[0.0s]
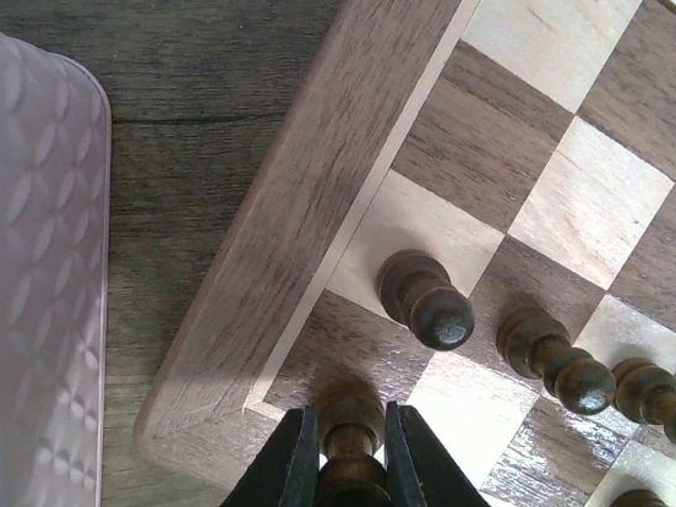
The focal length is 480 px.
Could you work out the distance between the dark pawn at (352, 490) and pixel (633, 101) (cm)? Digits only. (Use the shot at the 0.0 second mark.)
9.9
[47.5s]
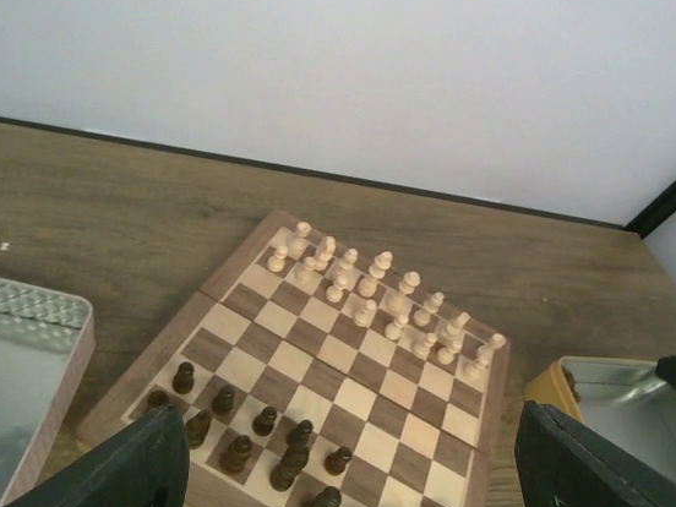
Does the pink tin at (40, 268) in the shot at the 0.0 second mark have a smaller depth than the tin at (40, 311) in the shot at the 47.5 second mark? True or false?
true
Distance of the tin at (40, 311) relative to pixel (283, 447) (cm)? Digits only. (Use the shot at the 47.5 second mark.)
20.9
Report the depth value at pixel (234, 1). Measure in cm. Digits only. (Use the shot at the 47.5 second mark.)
47.6
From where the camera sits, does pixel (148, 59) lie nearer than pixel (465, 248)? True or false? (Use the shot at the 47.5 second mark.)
true
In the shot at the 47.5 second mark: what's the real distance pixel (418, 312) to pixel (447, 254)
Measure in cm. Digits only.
15.3
